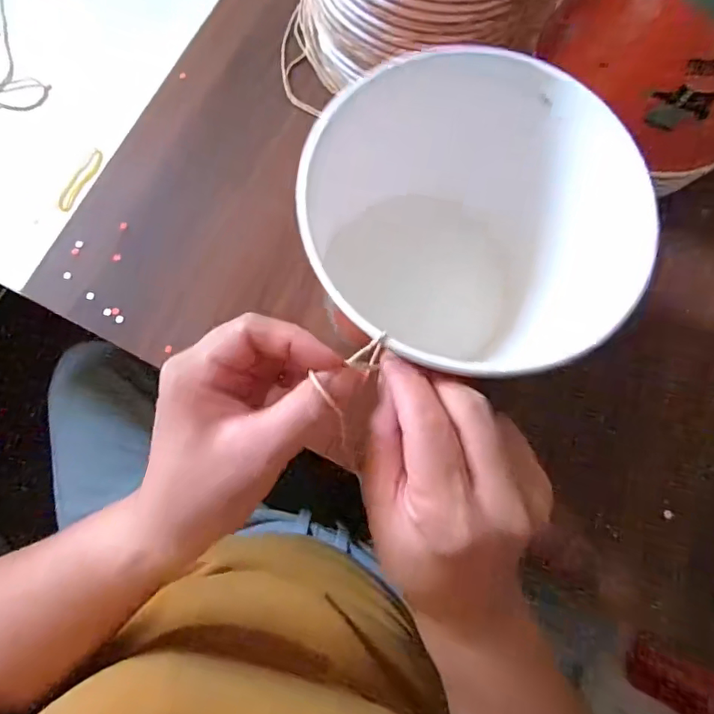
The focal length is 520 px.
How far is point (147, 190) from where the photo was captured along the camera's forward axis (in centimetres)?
36.0

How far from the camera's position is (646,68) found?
31.2cm

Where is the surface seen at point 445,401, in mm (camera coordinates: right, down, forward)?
(36, 18, 228)

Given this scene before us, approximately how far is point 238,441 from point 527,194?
0.24 meters

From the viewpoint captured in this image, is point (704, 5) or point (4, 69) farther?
point (4, 69)

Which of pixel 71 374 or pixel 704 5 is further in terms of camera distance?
pixel 71 374

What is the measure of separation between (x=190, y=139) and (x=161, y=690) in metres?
0.35

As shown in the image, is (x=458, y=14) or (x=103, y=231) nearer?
(x=458, y=14)

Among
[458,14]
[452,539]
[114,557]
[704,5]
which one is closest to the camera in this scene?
[452,539]

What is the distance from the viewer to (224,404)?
220 millimetres

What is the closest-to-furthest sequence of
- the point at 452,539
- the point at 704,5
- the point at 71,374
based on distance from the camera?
the point at 452,539 < the point at 704,5 < the point at 71,374

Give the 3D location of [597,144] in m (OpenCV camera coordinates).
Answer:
(0.119, -0.108, 0.270)

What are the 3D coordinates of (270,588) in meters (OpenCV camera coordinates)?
(-0.067, 0.172, 0.397)

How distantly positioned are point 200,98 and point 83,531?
31.6 cm

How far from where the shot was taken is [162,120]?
372 mm

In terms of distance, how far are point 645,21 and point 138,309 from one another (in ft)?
1.16

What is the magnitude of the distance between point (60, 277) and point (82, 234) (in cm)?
3.5

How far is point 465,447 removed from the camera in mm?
220

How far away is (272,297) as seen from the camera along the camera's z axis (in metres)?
0.37

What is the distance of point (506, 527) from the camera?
20.9cm

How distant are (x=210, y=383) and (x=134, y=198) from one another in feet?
0.70

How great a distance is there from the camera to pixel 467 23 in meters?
0.32

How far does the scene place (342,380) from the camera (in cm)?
23.4
